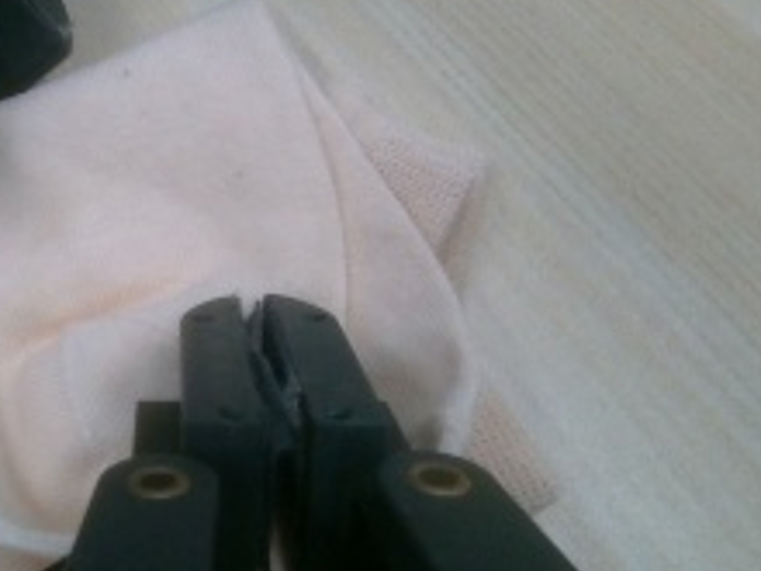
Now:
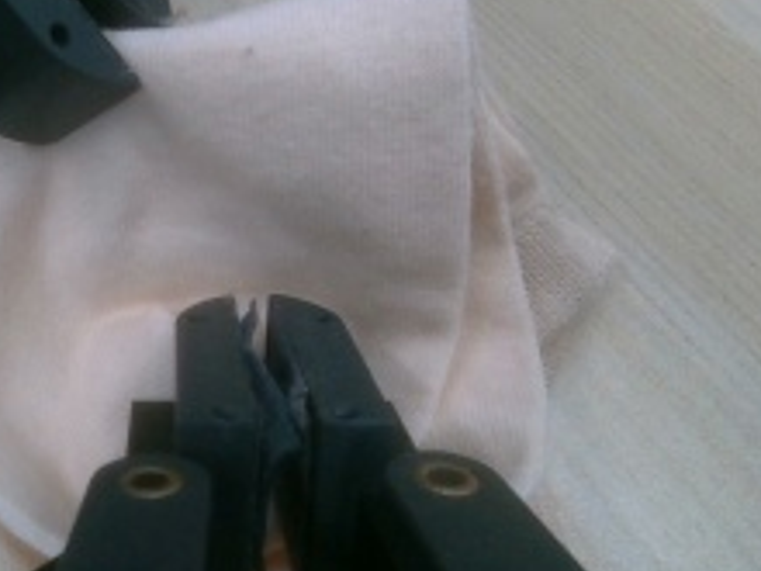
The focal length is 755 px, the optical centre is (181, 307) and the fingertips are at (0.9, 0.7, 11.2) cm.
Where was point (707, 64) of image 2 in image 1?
out of view
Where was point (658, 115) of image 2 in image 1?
[578, 29]
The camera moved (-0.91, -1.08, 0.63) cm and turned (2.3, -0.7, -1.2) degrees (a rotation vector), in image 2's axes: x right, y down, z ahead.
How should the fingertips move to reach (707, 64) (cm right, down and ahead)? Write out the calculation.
Match in image 1: out of view, so can't triangulate
Depth by eye ≈ 13.7 cm
Right of the camera = (x - centre x) × depth / focal length = (707 - 181) × 13.7 / 755 = 9.5 cm
Down from the camera = (y - centre y) × depth / focal length = (64 - 307) × 13.7 / 755 = -4.4 cm
From the fingertips = (right, down, depth) - fingertips = (9.5, -4.4, 13.7) - (0.9, 0.7, 11.2) = (8.6, -5.1, 2.5) cm
If I closed now, would that point be between the fingertips? no
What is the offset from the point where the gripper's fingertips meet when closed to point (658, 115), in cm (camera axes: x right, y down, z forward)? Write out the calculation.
Match in image 1: (578, 29)
Lens distortion: small
Corrected for the turn = (578, 29) rotated by (-2.3, 0.7, 1.2) degrees = (590, 70)
Disparity in x = 590 - 658 = -68 px
Pixels from centre = 590 - 181 = 409 px
Depth = (focal length × move right - pixels from centre × move ahead) / disparity = (755 × (-0.91) - 409 × 0.63) / (-68) = (-687.05 - 257.67) / (-68) = -944.72 / (-68) = 13.9 cm
Right of the camera = (x - centre x) × depth / focal length = (658 - 181) × 13.9 / 755 = 8.8 cm
Down from the camera = (y - centre y) × depth / focal length = (115 - 307) × 13.9 / 755 = -3.5 cm
From the fingertips = (right, down, depth) - fingertips = (8.8, -3.5, 13.9) - (0.9, 0.7, 11.2) = (7.9, -4.2, 2.7) cm
If I closed now, would that point be between the fingertips? no
